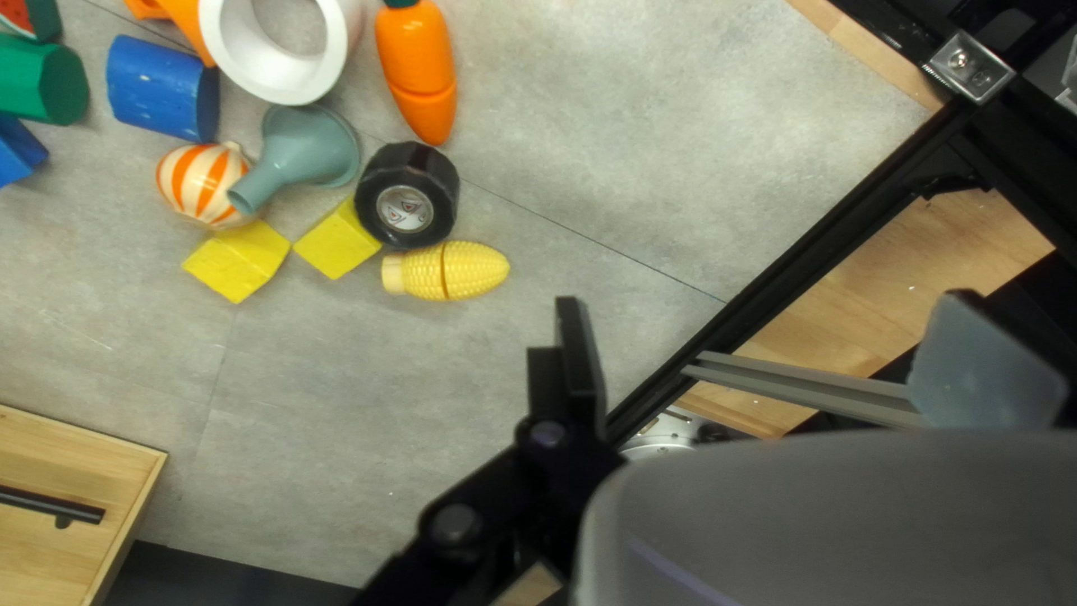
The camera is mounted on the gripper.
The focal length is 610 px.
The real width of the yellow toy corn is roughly 4 centimeters.
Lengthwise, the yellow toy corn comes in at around 8 centimeters.
